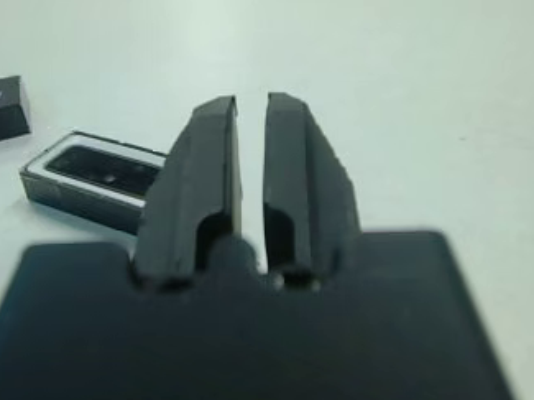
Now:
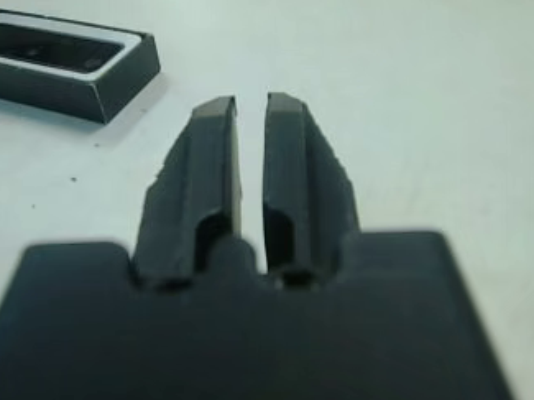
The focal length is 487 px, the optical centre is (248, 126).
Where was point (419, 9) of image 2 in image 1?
[440, 146]
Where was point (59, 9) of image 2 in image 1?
[120, 123]
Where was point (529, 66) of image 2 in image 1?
out of view
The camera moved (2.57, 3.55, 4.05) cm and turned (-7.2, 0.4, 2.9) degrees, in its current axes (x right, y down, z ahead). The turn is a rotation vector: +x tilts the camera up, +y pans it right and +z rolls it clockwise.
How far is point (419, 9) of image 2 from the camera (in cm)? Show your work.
In image 1: (440, 146)
Lens distortion: small
Corrected for the turn = (440, 146) rotated by (7.2, -0.4, -2.9) degrees = (436, 75)
Shift in y = 75 - 9 = 66 px
Pixels from centre = 75 - 126 = -51 px
Depth = (focal length × move down - pixels from centre × move ahead) / shift = (487 × 3.55 - (-51) × 4.05) / 66 = (1728.85 - (-206.55)) / 66 = 1935.4 / 66 = 29.3 cm
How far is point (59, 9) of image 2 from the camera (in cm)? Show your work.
In image 1: (120, 123)
Lens distortion: small
Corrected for the turn = (120, 123) rotated by (7.2, -0.4, -2.9) degrees = (114, 68)
Shift in y = 68 - 9 = 59 px
Pixels from centre = 68 - 126 = -58 px
Depth = (focal length × move down - pixels from centre × move ahead) / shift = (487 × 3.55 - (-58) × 4.05) / 59 = (1728.85 - (-234.9)) / 59 = 1963.75 / 59 = 33.3 cm
